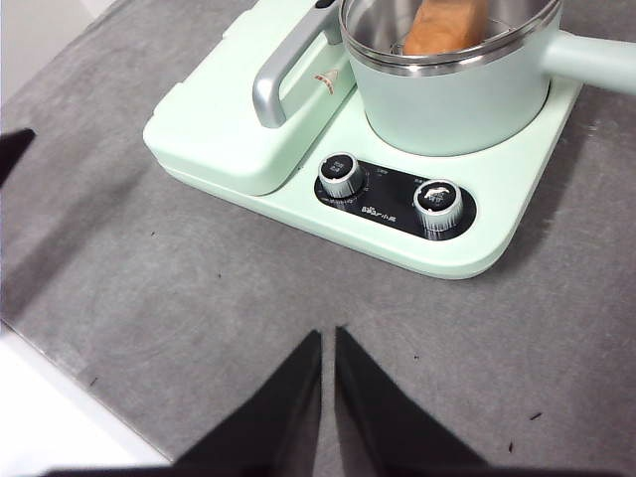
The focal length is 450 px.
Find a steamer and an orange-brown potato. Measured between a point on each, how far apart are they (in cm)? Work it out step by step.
Steamer: pixel (447, 93), depth ~ 30.5 cm
Orange-brown potato: pixel (444, 25), depth ~ 31.5 cm
Gap in the image plane ~ 5.1 cm
Depth gap = 31.5 - 30.5 = 1.0 cm
Total distance = sqrt(gap in the image plane**2 + depth gap**2) = sqrt(5.1**2 + 1.0**2) = 5.2 cm
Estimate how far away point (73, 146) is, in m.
0.62
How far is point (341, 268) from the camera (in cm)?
39.3
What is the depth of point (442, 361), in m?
0.33
